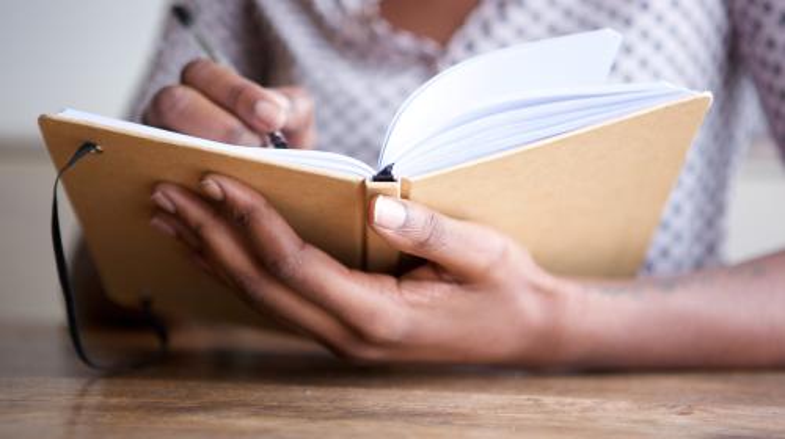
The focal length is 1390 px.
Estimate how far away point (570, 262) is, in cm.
63.6
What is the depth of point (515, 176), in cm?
54.4
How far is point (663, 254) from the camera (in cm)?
77.3
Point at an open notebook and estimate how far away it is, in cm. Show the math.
Location: (432, 157)
Edges: (74, 204), (691, 138)
Size in the image = sqrt((691 - 74)^2 + (204 - 138)^2) = 621 px
True size ≈ 24.6 cm
Distance from the camera = focal length * true size / size in the image = 1390 * 24.6 / 621 = 55.1 cm
